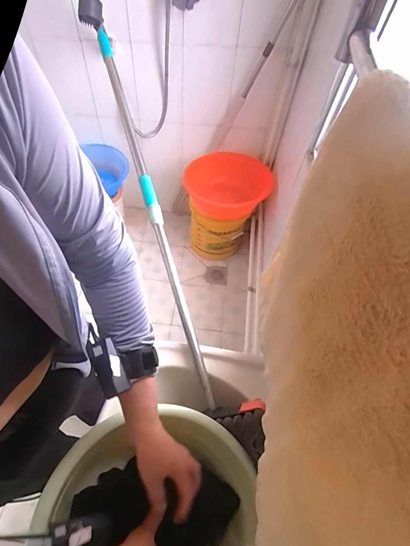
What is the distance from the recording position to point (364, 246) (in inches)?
6.57

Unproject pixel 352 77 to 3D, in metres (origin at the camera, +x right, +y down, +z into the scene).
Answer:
(0.245, -0.329, 0.597)

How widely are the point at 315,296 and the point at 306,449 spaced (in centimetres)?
9.4

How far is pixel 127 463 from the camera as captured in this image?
0.501 metres

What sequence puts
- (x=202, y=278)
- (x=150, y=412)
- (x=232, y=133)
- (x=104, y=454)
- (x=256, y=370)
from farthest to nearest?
(x=202, y=278)
(x=232, y=133)
(x=256, y=370)
(x=104, y=454)
(x=150, y=412)

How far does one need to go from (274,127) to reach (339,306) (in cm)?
132.8

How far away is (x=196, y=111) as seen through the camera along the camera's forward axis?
1364 mm

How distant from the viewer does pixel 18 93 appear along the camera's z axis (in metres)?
0.194

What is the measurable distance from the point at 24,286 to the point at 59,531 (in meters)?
0.280

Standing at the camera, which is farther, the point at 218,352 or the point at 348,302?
the point at 218,352

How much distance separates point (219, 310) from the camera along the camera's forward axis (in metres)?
1.420

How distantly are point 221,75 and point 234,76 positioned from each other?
0.173 ft

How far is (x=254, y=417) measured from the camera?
1.579ft

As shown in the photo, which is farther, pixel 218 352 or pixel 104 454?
pixel 218 352

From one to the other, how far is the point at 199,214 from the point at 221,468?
43.02 inches

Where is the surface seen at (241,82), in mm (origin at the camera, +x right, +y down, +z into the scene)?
(117, -674, 1203)

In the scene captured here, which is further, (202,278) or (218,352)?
(202,278)

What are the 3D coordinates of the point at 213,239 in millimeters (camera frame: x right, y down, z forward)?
(30, -150, 1541)

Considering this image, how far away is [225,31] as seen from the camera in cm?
111.7

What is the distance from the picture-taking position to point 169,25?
1110 millimetres

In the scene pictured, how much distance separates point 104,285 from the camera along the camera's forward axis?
0.366 m

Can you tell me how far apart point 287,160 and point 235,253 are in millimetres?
487

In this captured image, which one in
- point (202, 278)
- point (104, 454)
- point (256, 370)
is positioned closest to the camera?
point (104, 454)
